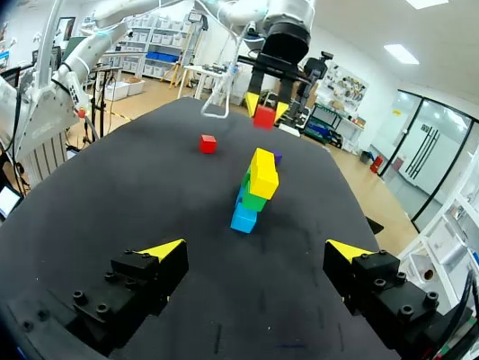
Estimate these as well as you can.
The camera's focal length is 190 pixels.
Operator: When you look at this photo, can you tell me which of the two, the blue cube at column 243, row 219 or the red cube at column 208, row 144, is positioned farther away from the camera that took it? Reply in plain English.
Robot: Depth comparison of the blue cube at column 243, row 219 and the red cube at column 208, row 144: the farther is the red cube.
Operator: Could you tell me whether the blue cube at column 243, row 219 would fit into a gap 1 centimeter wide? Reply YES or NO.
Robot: NO
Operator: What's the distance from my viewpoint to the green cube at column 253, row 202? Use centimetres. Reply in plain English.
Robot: The camera is separated from the green cube at column 253, row 202 by 26.8 centimeters.
